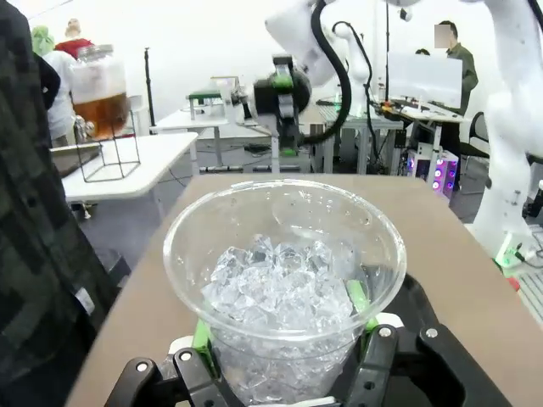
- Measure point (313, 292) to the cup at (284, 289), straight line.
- 0.012 meters
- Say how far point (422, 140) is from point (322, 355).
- 2.762 meters
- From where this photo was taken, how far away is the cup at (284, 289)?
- 0.127 meters
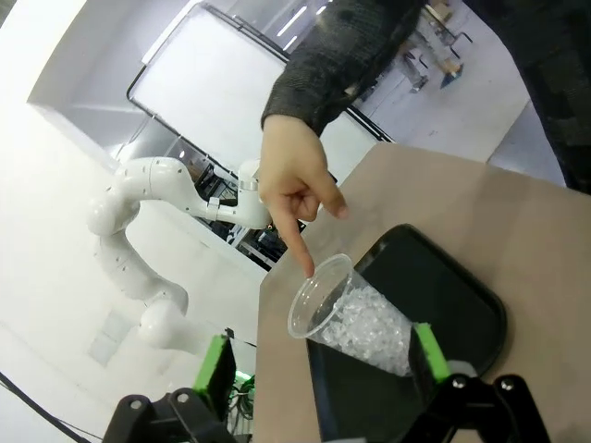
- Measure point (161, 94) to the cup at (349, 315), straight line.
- 2.429 meters
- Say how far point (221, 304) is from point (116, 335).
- 0.873 meters
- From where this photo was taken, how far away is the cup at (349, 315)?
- 0.284 meters
